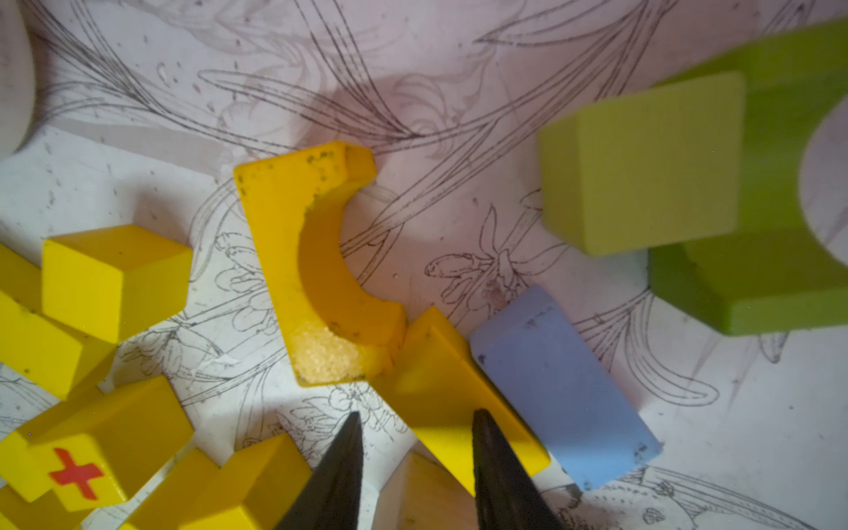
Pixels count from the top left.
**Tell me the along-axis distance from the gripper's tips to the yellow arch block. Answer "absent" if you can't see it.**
12 millimeters

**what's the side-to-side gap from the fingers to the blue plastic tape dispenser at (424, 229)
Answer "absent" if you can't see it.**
absent

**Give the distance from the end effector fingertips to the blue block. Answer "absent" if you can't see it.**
47 millimeters

